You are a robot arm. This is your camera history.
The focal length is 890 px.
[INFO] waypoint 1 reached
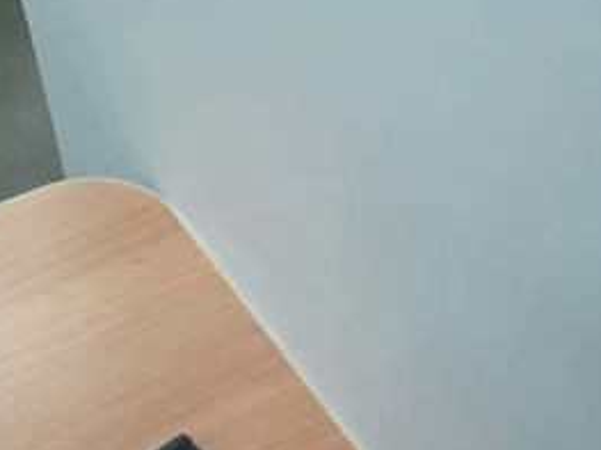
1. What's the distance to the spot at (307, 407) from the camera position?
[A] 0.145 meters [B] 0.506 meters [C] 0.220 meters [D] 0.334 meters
D
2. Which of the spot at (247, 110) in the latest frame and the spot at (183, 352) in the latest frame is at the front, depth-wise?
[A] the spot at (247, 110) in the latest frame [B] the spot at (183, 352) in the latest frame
A
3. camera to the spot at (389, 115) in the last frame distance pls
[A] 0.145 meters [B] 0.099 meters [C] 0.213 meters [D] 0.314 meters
C
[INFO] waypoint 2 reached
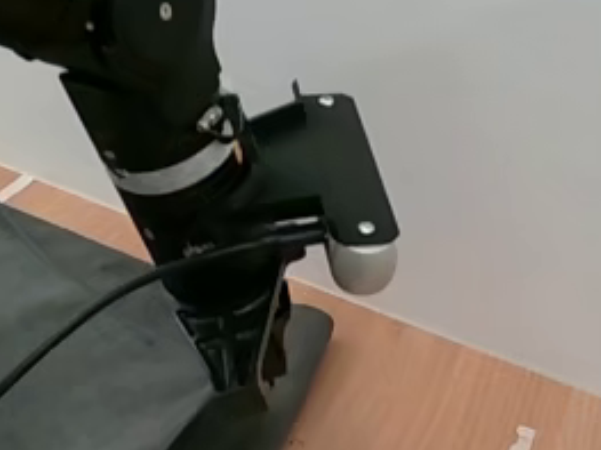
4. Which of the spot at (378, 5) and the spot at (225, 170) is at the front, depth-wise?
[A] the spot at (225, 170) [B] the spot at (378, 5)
A
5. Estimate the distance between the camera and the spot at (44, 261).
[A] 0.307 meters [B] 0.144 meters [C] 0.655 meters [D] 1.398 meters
C
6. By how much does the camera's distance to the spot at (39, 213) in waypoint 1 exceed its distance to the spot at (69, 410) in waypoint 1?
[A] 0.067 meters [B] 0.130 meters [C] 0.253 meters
A
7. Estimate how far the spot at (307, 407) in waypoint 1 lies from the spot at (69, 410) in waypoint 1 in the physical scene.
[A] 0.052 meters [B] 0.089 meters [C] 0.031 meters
B
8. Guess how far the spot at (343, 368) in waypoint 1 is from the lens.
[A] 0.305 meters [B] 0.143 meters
A
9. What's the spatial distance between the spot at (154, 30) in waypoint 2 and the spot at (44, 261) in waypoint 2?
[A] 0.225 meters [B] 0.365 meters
B
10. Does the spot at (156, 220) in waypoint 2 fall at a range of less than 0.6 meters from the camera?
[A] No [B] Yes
B
